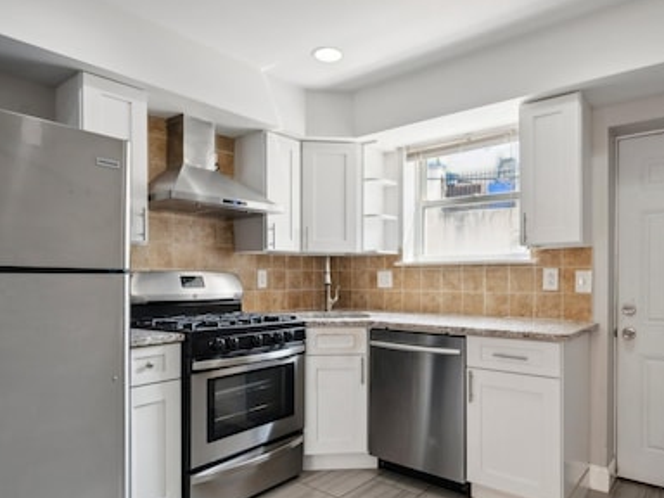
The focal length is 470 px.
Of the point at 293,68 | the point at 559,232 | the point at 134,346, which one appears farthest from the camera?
the point at 293,68

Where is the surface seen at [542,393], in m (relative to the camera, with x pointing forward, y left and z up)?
(2.18, -1.00, -0.69)

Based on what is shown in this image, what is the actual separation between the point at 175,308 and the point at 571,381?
7.17 ft

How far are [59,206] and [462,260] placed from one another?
95.3 inches

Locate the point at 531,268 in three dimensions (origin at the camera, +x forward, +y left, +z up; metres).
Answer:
(2.88, -1.23, -0.13)

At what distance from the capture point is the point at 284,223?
10.5 feet

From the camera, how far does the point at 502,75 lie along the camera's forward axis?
2620 mm

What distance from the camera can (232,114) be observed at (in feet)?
9.47

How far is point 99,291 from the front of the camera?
1.75m

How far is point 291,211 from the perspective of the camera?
129 inches

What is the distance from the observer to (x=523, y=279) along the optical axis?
115 inches

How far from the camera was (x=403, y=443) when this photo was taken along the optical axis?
2.61 m

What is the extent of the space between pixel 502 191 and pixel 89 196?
247 centimetres

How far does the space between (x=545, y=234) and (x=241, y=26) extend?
194 centimetres

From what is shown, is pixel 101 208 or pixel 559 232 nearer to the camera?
pixel 101 208

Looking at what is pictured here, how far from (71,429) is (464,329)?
1771 millimetres

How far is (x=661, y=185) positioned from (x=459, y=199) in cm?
119

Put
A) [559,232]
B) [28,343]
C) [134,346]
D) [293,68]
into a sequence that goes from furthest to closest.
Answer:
[293,68]
[559,232]
[134,346]
[28,343]

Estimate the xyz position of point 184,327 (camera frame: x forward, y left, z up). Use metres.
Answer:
(2.31, 0.72, -0.39)

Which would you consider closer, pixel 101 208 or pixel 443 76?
pixel 101 208

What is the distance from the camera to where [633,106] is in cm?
257

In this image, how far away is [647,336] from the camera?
2.57 meters

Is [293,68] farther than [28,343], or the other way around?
[293,68]
